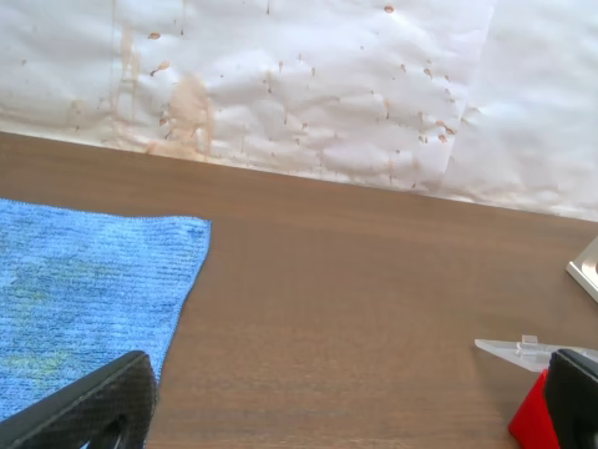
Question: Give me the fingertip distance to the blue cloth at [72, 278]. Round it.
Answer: Around 0.33 meters

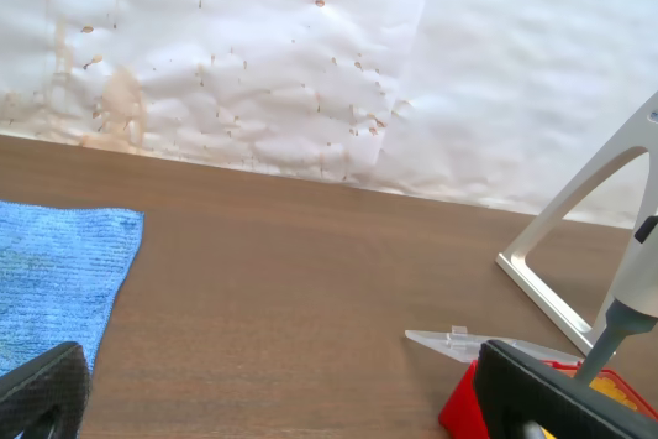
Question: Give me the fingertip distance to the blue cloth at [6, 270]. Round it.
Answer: Around 0.33 meters

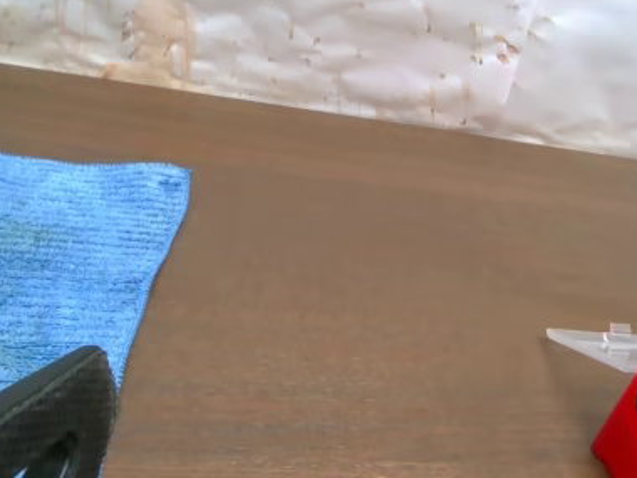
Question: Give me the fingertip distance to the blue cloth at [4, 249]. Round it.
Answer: Around 0.32 meters

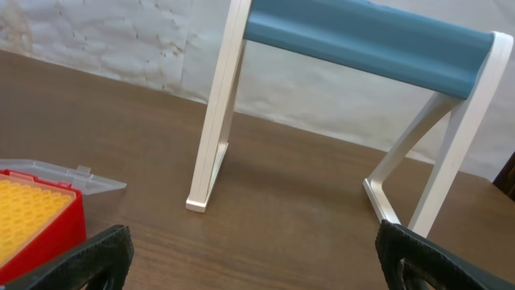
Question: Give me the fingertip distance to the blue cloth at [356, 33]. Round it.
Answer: Around 0.26 meters

